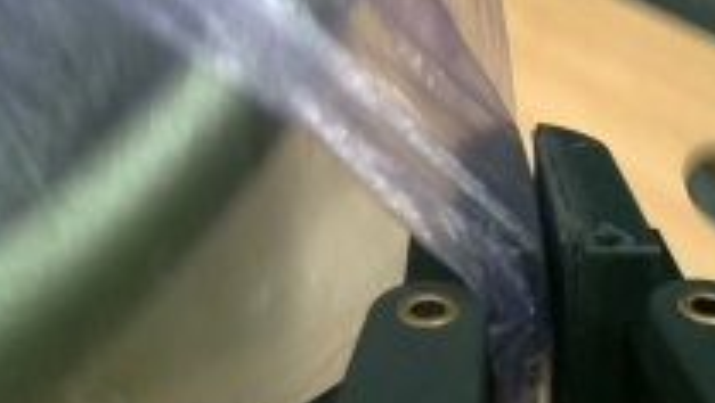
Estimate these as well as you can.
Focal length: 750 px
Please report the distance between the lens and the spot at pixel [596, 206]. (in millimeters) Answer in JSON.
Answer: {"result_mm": 82}
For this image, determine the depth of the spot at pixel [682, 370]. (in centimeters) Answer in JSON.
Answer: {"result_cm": 6.1}
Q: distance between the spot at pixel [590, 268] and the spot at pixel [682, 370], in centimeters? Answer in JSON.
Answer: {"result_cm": 1.6}
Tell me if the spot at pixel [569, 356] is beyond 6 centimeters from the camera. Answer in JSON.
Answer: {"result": true}
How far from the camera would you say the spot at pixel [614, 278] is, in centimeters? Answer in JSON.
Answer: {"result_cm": 7.5}
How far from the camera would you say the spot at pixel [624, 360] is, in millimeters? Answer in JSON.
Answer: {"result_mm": 77}
